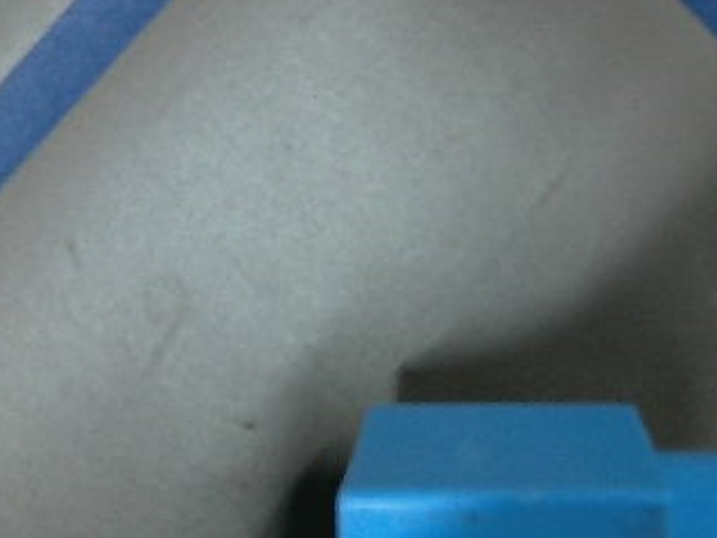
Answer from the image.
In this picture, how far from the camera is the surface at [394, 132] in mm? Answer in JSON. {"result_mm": 156}
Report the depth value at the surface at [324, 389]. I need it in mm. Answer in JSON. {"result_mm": 166}
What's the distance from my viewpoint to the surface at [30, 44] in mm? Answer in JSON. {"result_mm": 160}
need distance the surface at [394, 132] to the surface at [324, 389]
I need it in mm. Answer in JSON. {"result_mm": 41}
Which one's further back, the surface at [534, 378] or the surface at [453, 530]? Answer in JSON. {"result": "surface at [534, 378]"}
